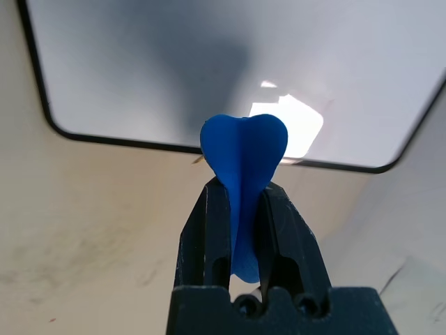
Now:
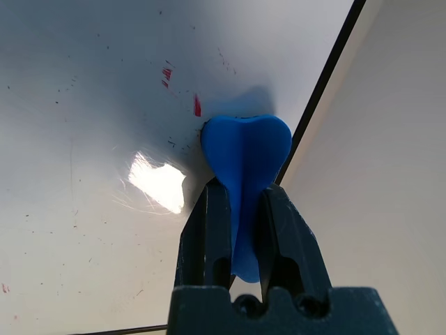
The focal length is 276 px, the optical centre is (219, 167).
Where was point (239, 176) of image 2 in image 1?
moved
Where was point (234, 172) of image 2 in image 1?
moved
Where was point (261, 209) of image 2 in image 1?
on the gripper
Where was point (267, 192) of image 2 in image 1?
on the gripper
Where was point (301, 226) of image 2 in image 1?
on the gripper
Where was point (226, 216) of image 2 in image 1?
on the gripper
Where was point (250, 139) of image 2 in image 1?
moved
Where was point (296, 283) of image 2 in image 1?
on the gripper
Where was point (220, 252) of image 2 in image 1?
on the gripper
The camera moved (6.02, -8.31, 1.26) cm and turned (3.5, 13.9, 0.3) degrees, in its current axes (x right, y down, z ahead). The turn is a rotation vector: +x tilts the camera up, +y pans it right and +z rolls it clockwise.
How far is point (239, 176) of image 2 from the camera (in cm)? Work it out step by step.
Same point in image 1: it moved, so can't triangulate
Depth by eye: about 10.9 cm
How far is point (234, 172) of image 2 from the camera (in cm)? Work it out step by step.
Same point in image 1: it moved, so can't triangulate
Depth by eye: about 10.8 cm
